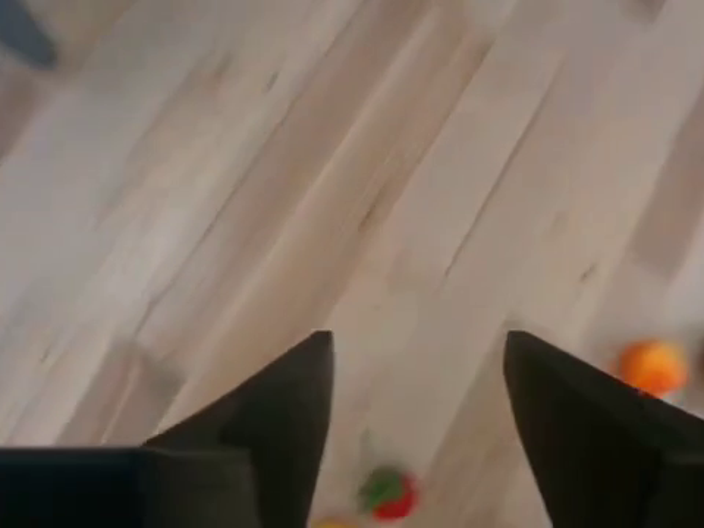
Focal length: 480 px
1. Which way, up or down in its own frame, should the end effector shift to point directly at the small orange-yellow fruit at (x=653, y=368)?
down
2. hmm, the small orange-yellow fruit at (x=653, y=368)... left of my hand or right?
right
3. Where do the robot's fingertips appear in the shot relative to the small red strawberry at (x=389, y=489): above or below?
above
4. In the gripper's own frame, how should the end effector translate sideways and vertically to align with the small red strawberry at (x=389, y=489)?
0.3 inches to the left, 5.1 inches down
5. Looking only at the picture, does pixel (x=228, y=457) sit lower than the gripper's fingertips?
yes
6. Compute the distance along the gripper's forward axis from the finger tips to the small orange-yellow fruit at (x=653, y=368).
about 5.2 inches
